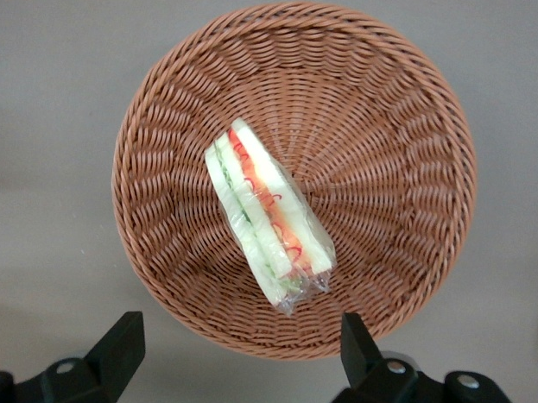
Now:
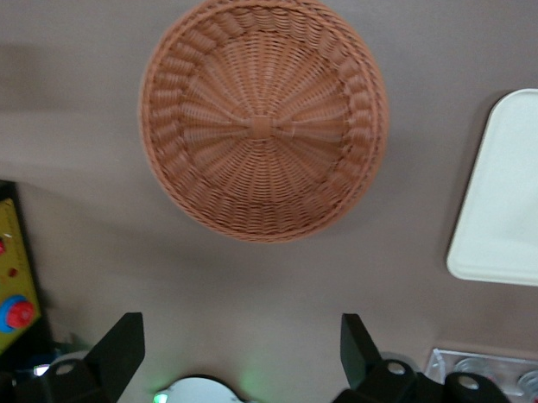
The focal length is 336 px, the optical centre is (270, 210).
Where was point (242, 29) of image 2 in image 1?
[255, 66]
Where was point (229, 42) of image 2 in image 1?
[237, 84]
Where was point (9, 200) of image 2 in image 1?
out of view
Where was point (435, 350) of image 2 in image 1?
out of view
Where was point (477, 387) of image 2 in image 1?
on the gripper
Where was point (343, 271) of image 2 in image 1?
hidden
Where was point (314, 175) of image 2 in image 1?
[364, 254]
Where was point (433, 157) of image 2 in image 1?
[520, 217]
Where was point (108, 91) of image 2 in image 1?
[71, 160]
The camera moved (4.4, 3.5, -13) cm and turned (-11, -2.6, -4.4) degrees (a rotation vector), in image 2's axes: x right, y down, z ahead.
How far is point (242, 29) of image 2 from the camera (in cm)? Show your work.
Match in image 1: (255, 66)
Lens distortion: small
With the camera's turn undone = (255, 66) rotated by (11, 2.6, 4.4) degrees = (284, -18)
Shift in y = -18 - 29 = -47 px
Pixels from centre = -18 - 210 = -228 px
Depth = (focal length * move down - pixels from centre * move ahead) / shift = (336 * 3.5 - (-228) * (-13)) / (-47) = (1176 - 2964) / (-47) = -1788 / (-47) = 38.0 cm
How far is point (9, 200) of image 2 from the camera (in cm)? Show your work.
Match in image 1: out of view, so can't triangulate
Depth ≈ 50.7 cm
